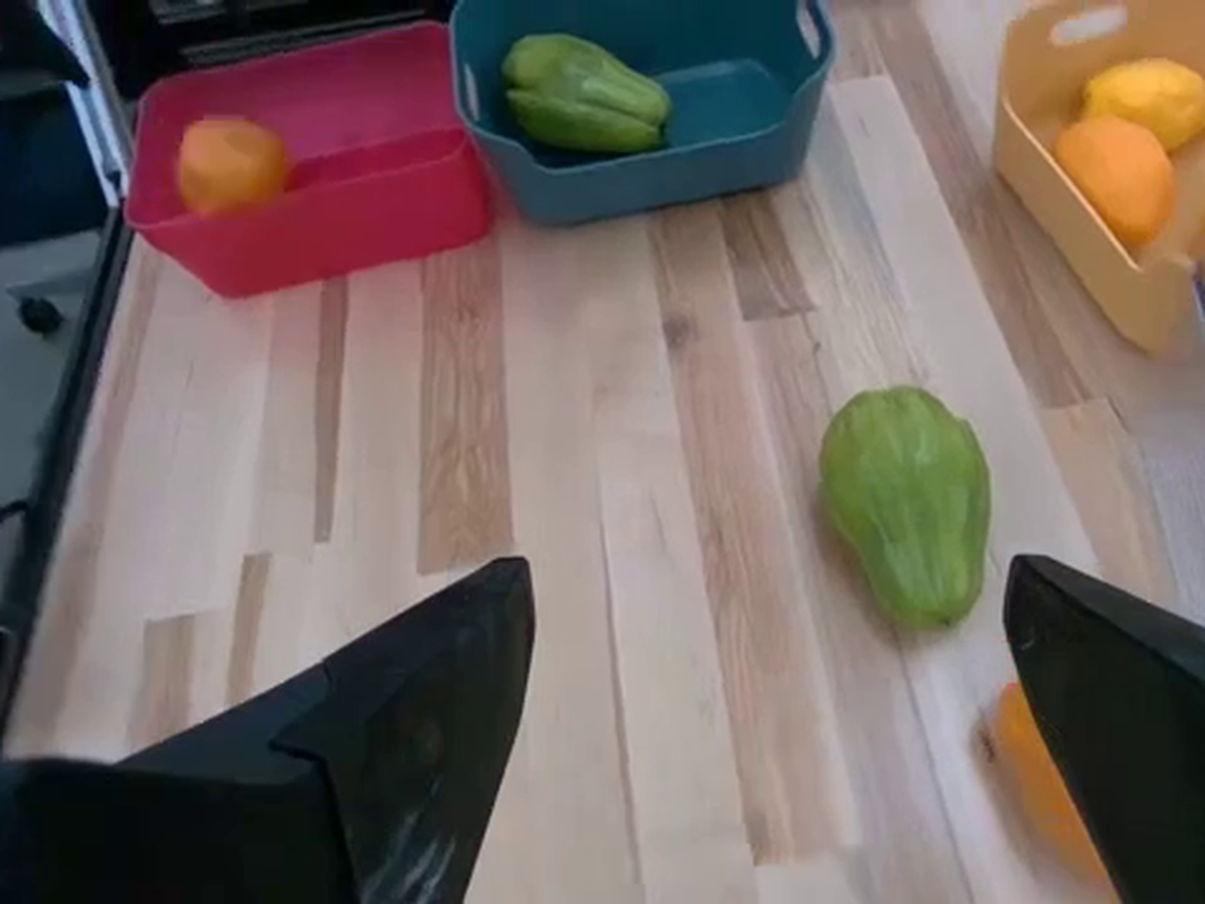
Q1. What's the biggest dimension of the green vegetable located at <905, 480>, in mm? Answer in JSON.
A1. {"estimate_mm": 100}

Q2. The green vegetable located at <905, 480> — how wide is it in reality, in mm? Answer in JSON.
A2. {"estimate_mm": 67}

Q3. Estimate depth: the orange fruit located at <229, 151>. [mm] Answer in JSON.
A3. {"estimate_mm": 446}

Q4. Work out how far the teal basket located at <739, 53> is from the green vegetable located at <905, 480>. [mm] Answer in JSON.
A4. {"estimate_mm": 337}

